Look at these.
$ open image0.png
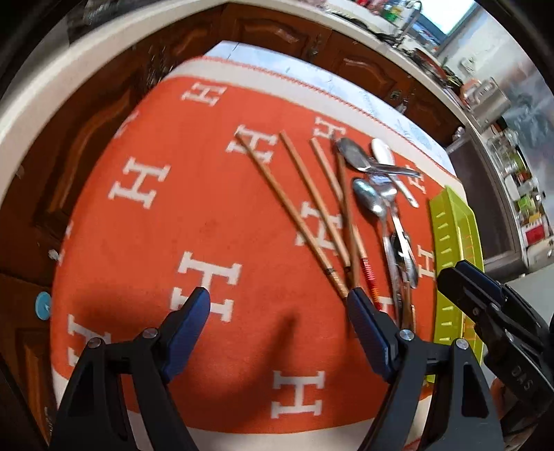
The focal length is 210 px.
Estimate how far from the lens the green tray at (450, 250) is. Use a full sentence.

The estimated depth of the green tray at (450, 250) from the camera is 22.7 cm.

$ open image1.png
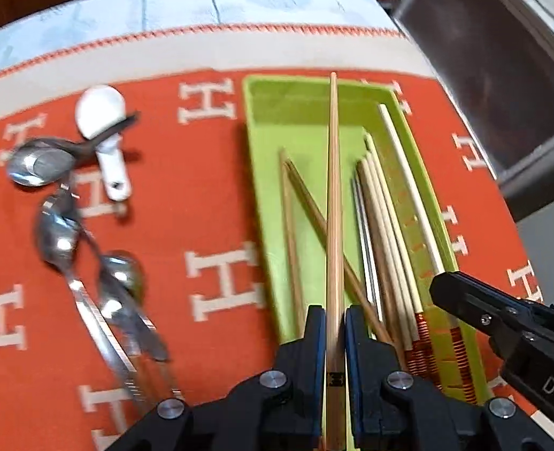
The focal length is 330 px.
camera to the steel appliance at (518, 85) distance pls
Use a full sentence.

The camera sees the steel appliance at (518, 85) at a depth of 48.9 cm.

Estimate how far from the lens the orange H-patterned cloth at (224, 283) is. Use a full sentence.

The orange H-patterned cloth at (224, 283) has a depth from the camera of 20.8 cm.

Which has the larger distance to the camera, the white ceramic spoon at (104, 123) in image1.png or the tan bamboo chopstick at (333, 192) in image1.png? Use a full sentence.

Of the white ceramic spoon at (104, 123) in image1.png and the tan bamboo chopstick at (333, 192) in image1.png, the one with the larger depth is the white ceramic spoon.

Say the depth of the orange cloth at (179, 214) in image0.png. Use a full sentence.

The z-distance from the camera to the orange cloth at (179, 214) in image0.png is 16.3 cm.

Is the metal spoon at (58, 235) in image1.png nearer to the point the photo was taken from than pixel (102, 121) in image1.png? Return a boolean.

True

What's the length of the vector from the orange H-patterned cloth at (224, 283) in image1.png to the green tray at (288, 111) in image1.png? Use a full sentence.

The orange H-patterned cloth at (224, 283) in image1.png and the green tray at (288, 111) in image1.png sit about 13.9 cm from each other.

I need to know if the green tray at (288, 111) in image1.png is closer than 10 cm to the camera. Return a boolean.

False

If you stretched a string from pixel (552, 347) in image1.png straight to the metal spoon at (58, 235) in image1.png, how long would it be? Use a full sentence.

The estimated distance from the metal spoon at (58, 235) in image1.png to pixel (552, 347) in image1.png is 26.8 cm.

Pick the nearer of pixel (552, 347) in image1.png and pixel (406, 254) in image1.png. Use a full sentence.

Depth-wise, of pixel (552, 347) in image1.png and pixel (406, 254) in image1.png, the nearer is pixel (552, 347) in image1.png.

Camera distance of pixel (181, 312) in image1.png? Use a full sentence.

Pixel (181, 312) in image1.png sits 19.6 cm from the camera.

